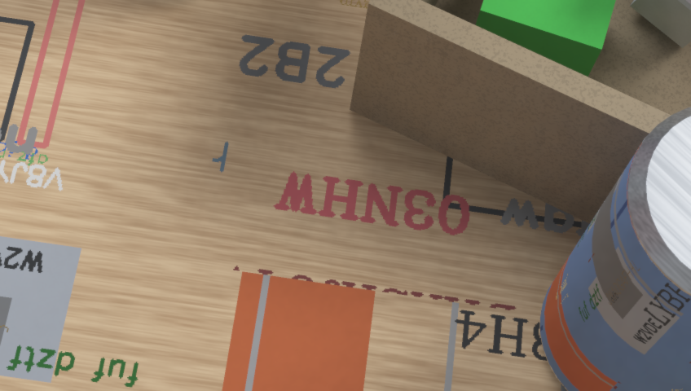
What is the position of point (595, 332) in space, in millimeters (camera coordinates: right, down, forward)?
(80, 44, 410)

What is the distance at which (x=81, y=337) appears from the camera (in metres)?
0.453

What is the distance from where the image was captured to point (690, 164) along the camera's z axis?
36.2 cm

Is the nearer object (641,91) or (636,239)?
(636,239)

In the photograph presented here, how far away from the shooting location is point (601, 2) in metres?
0.471

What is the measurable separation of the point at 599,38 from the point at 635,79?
0.055 meters

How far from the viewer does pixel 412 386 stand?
0.456 metres

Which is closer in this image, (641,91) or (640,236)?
(640,236)

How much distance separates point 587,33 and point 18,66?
0.708 feet

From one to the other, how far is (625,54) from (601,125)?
0.323 ft

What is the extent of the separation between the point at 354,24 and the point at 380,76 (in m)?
0.055

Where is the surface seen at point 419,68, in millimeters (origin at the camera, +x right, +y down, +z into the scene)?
(26, -45, 451)

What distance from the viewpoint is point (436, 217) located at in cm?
48.4

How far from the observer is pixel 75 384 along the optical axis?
1.463ft

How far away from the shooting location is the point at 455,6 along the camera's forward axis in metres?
0.520

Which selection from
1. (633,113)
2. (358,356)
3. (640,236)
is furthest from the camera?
(358,356)

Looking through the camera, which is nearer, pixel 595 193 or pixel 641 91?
pixel 595 193

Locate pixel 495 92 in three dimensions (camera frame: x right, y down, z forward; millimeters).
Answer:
(52, -35, 442)

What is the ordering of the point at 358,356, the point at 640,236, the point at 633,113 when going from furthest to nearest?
the point at 358,356, the point at 633,113, the point at 640,236

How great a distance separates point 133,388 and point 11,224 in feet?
0.253

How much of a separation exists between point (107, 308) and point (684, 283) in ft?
0.682

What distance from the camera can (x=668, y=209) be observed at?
356 mm

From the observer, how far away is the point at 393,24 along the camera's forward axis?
17.14 inches
